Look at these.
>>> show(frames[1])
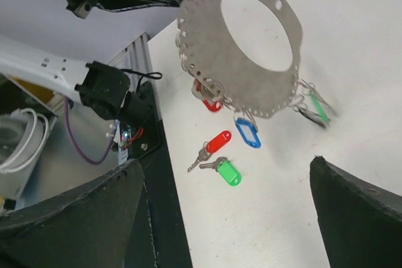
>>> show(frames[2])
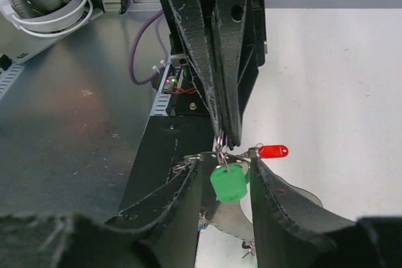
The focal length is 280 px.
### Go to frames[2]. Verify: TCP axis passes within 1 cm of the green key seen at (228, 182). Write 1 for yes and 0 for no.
0

